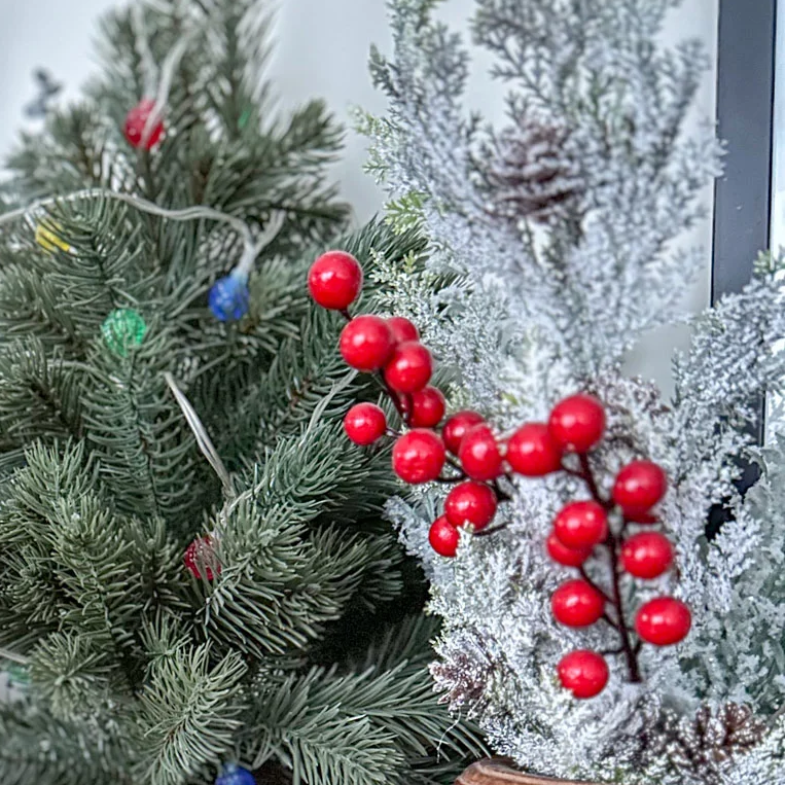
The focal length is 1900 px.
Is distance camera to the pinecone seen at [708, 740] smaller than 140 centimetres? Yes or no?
yes

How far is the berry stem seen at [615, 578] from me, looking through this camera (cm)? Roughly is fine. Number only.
58

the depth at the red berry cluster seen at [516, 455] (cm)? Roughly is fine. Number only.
56

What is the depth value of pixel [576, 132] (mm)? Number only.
573

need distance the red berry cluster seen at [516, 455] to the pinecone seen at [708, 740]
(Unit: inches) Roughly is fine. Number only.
5

